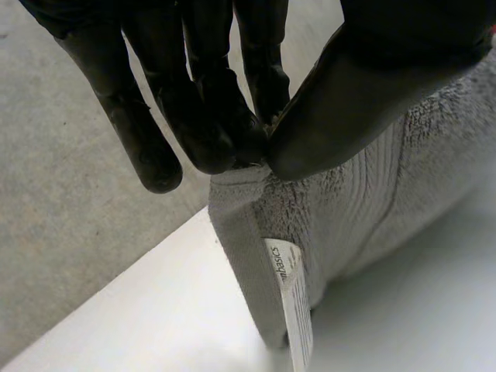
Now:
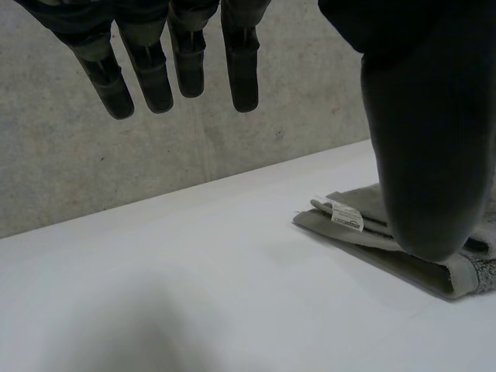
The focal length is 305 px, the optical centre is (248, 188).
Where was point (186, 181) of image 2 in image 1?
[176, 221]
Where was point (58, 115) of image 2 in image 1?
[44, 213]
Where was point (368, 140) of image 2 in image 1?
hidden
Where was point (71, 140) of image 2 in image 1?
[64, 229]
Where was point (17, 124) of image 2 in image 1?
[10, 236]
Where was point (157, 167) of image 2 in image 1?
[147, 219]
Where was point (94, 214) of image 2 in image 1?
[109, 283]
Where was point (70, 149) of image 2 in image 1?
[66, 238]
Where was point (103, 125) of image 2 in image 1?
[86, 205]
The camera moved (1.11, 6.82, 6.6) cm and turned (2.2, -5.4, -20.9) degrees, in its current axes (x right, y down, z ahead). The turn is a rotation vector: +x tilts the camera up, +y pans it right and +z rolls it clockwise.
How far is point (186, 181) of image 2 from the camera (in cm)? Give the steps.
In image 1: (176, 221)
Lens distortion: small
Corrected for the turn = (176, 221) rotated by (-2.2, 5.4, 20.9) degrees = (196, 210)
Shift in y = 210 - 181 = 29 px
Pixels from centre = 210 - 188 = 22 px
Depth = (focal length * move down - pixels from centre * move ahead) / shift = (305 * 6.82 - 22 * 6.6) / 29 = (2080.1 - 145.2) / 29 = 1934.9 / 29 = 66.7 cm
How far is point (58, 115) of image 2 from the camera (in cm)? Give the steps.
In image 1: (44, 213)
Lens distortion: small
Corrected for the turn = (44, 213) rotated by (-2.2, 5.4, 20.9) degrees = (85, 157)
Shift in y = 157 - 115 = 42 px
Pixels from centre = 157 - 188 = -31 px
Depth = (focal length * move down - pixels from centre * move ahead) / shift = (305 * 6.82 - (-31) * 6.6) / 42 = (2080.1 - (-204.6)) / 42 = 2284.7 / 42 = 54.4 cm
